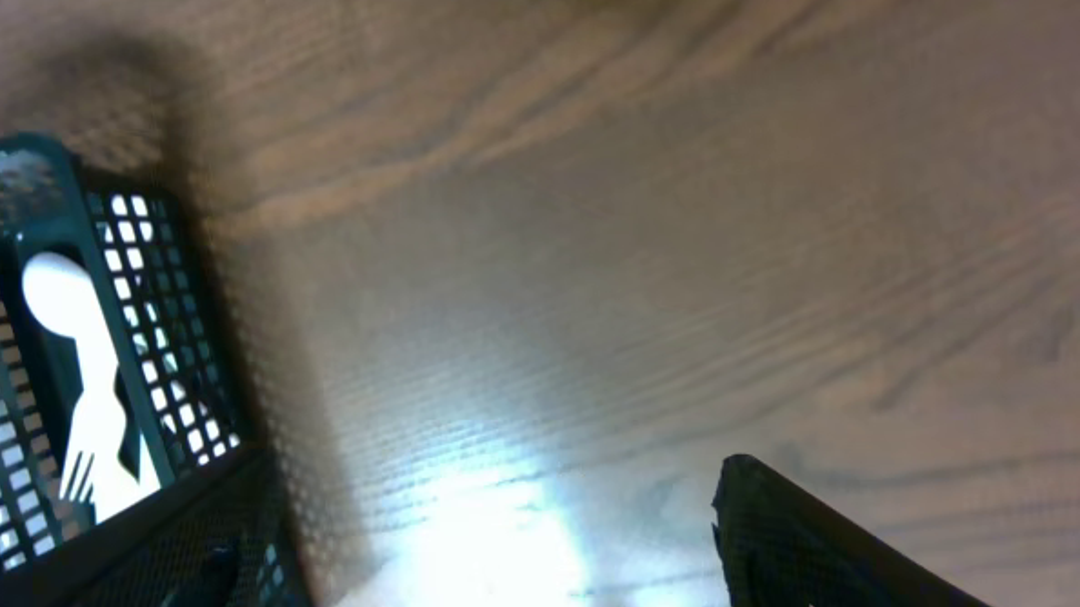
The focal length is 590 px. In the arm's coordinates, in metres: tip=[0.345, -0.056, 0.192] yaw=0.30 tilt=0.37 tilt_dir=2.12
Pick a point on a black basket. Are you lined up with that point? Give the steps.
Black basket: at (11, 200)
Going straight down, the gripper lands at: (534, 320)
Error right in the image ≈ -0.243 m
Error up in the image ≈ 0.056 m
Image right, in the arm's axes = (cos(yaw), sin(yaw)) = (cos(0.30), sin(0.30)) = (0.955, 0.296)
Image up, in the arm's axes = (-sin(yaw), cos(yaw)) = (-0.296, 0.955)
Move = error right × image right + error up × image up = -0.243 × (0.955, 0.296) + 0.056 × (-0.296, 0.955) = (-0.249, -0.018) m
New position = tip + move = (0.345, -0.056) + (-0.249, -0.018) = (0.096, -0.074) m
Distance to move = √((-0.249)² + (-0.018)²) = 0.250 m
Lined up (within 0.02 m)? 0.250 ≥ 0.02, so no
